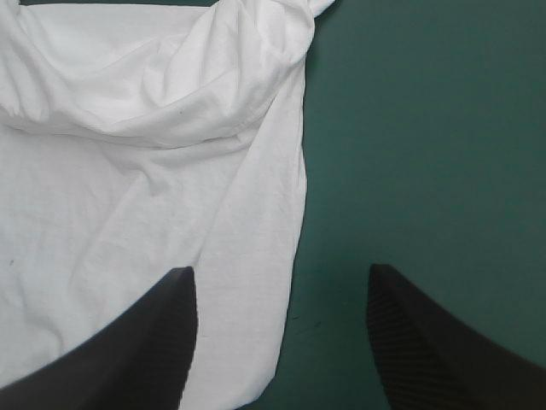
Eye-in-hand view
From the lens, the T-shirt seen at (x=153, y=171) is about 38.5cm away.
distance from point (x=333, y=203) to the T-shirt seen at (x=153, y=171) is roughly 16.6cm
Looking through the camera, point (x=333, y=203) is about 36.1cm away.
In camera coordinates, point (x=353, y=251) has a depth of 35.2cm.
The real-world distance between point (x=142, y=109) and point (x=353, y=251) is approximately 23.4cm.
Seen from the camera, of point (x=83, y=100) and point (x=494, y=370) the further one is point (x=83, y=100).
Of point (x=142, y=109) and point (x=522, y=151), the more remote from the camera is point (x=142, y=109).
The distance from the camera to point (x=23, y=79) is 40.3cm.
